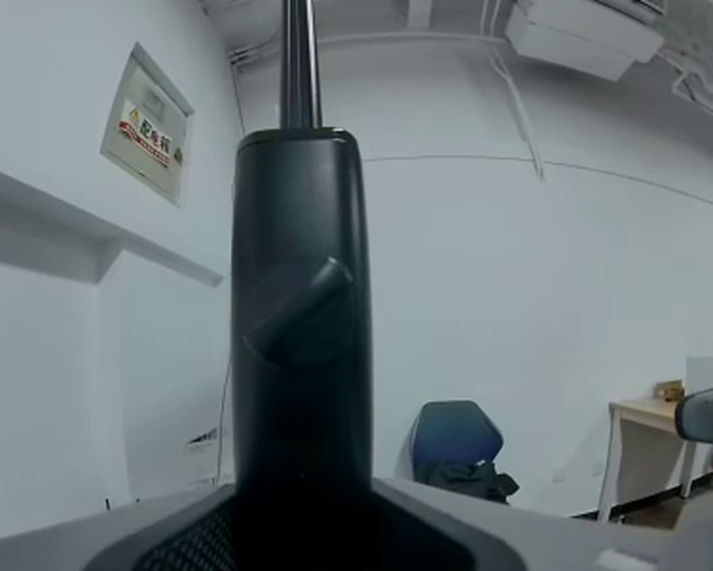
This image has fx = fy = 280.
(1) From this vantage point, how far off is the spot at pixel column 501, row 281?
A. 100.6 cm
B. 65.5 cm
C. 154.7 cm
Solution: C.
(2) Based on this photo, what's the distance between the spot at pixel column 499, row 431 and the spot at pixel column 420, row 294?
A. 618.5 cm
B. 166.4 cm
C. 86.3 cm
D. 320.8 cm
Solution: C.
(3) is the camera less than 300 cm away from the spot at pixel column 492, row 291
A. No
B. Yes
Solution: B.
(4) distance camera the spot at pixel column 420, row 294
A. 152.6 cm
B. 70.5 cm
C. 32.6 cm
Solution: A.
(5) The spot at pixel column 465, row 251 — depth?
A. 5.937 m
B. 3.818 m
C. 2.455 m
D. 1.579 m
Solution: D.
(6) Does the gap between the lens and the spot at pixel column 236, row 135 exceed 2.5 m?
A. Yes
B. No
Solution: B.
